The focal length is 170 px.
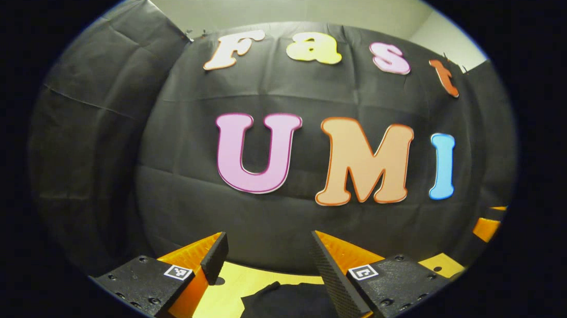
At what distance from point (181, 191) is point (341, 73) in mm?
783

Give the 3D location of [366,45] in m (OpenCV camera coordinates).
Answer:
(0.414, -0.613, 0.527)

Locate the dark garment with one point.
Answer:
(286, 311)

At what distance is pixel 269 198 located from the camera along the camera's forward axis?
0.47 m

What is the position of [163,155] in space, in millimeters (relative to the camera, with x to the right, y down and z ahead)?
(-500, -16, 556)

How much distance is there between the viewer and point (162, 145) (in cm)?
57.0

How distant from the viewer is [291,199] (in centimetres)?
45.7

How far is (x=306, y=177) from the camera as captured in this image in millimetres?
462

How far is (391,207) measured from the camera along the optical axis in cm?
41.3

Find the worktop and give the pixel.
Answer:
[222,303]

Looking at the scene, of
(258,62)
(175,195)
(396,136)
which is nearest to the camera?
(396,136)

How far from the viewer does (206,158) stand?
53.5cm

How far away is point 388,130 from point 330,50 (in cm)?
46.8

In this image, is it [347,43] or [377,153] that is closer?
[377,153]

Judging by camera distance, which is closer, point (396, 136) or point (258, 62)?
point (396, 136)

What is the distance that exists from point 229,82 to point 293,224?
65.7 centimetres

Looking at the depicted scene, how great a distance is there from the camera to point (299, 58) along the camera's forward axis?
565 mm

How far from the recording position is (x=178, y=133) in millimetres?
578

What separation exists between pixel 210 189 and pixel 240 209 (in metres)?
0.13
